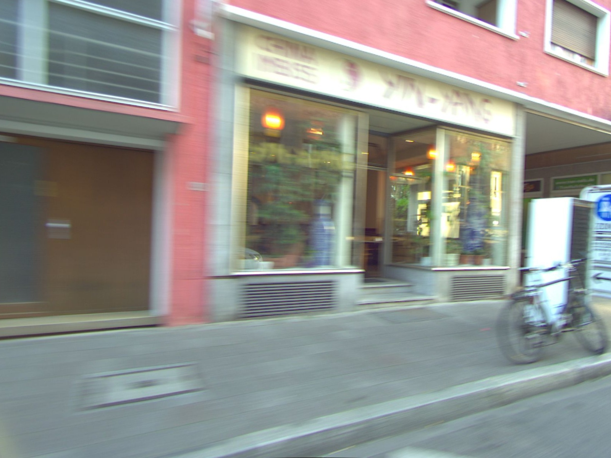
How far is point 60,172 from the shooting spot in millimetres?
4537

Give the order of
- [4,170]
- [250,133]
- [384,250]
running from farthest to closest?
[384,250] > [250,133] > [4,170]

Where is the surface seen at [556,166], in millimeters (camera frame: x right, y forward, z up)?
(9312, 13671, 2228)

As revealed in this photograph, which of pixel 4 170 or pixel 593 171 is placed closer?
pixel 4 170

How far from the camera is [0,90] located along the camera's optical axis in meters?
3.63

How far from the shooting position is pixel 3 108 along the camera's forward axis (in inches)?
155

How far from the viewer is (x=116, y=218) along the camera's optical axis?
4.80 m

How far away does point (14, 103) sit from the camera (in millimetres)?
3834

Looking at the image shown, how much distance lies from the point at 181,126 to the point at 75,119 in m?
1.13

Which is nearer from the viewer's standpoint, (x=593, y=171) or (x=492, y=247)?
(x=492, y=247)

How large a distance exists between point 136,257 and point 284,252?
6.67 ft

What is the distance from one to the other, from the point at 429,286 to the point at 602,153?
362 inches

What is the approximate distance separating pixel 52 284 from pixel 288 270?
113 inches

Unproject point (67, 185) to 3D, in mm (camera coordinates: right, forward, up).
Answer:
(-2821, 4570, 500)

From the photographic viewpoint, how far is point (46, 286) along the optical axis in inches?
176

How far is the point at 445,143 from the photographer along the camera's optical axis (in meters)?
8.29

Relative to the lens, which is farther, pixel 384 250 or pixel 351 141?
pixel 384 250

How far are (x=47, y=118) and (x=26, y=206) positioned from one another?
1015 mm

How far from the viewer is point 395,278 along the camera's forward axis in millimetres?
7223

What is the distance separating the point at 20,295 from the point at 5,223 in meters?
0.82

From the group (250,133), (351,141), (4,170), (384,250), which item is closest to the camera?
(4,170)

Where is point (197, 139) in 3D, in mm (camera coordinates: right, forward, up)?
(-1386, 4905, 1114)

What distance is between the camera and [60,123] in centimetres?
425
